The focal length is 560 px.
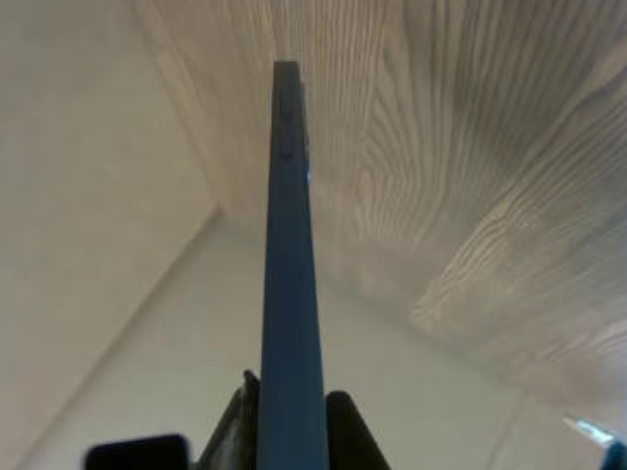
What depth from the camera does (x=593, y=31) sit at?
27.4 centimetres

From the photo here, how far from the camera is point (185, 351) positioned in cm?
94.0

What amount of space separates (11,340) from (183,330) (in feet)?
1.114

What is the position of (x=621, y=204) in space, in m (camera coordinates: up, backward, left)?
(0.021, -0.379, -0.211)

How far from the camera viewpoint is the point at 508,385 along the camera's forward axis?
922 mm

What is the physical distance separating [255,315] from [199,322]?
9.7 centimetres

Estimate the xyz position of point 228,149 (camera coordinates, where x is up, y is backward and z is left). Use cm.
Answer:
(10.8, -69.7, 10.7)

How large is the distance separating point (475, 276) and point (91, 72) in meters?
0.451

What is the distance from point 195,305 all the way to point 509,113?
0.722 meters

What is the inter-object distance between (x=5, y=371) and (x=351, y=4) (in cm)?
59.1

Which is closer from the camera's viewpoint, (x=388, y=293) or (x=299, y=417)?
(x=299, y=417)

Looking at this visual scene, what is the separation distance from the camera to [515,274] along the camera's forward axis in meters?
0.563

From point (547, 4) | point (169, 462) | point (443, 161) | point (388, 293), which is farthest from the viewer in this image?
point (388, 293)

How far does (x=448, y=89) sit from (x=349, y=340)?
25.32 inches

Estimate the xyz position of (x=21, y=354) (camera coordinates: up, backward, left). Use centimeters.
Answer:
(-14.6, -67.7, 35.6)

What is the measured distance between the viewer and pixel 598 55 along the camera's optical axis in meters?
0.285

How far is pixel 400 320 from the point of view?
0.952 m

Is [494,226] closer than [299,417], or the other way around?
[299,417]

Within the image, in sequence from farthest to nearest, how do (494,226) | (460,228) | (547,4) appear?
(460,228) → (494,226) → (547,4)

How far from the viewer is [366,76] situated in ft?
1.342

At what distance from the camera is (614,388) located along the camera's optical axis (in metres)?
0.687

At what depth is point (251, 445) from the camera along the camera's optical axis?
0.231 ft
